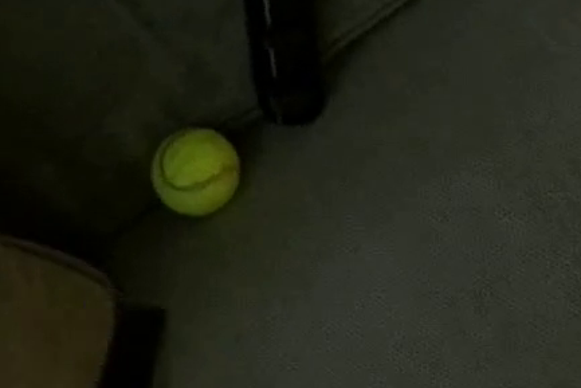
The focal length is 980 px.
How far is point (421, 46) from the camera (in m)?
0.669
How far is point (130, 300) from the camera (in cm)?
71.9
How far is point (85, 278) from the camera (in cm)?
70.1
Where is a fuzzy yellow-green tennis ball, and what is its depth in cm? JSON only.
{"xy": [196, 171], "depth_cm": 68.1}
